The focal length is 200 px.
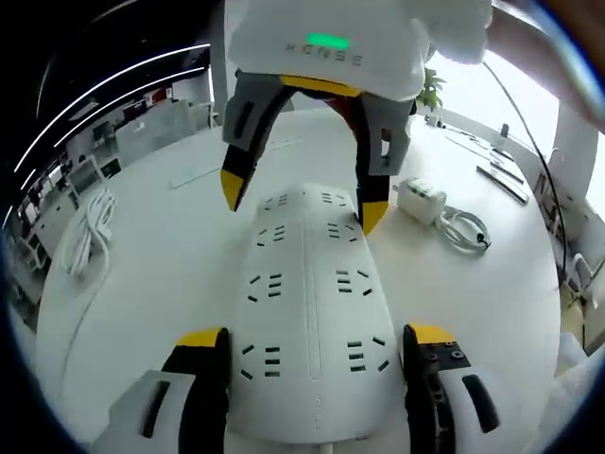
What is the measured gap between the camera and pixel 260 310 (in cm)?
10.5

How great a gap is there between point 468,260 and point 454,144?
2.117ft

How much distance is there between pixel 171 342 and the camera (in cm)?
10.5

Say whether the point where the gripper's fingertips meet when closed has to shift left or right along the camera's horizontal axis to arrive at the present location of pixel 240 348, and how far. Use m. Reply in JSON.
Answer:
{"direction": "left", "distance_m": 0.033}

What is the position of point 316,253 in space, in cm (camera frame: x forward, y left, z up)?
(13.0, -0.4, -1.2)

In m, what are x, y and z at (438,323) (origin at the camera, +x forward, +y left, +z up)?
(0.114, -0.093, -0.063)

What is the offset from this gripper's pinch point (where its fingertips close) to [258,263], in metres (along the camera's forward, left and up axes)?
(0.007, 0.033, 0.032)

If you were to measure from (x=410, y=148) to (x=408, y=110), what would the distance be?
39.2 centimetres

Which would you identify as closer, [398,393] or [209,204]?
[398,393]

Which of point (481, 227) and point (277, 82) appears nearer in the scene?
point (277, 82)

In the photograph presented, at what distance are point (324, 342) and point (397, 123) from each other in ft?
0.421

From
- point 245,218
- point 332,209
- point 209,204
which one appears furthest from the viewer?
point 209,204

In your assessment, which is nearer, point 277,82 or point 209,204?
point 277,82

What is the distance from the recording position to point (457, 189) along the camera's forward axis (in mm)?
265

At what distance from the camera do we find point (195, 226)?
8.05 inches

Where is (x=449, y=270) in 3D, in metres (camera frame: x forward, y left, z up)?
(0.148, -0.125, -0.032)

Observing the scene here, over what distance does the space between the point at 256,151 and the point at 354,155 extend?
0.271 meters

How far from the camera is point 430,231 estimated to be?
0.188m

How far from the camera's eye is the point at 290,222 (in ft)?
0.509

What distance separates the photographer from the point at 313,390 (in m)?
0.066

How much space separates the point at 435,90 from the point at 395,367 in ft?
2.952

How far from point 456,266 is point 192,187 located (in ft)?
1.216

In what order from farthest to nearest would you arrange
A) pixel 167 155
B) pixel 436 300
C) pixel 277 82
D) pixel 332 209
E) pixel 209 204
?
1. pixel 167 155
2. pixel 209 204
3. pixel 332 209
4. pixel 436 300
5. pixel 277 82

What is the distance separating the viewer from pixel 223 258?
168 millimetres

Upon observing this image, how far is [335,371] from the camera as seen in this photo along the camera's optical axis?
73 mm

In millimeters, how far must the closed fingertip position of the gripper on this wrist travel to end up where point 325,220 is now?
72

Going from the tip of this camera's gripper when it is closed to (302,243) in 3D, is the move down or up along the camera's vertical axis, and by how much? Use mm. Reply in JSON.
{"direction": "up", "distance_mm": 45}
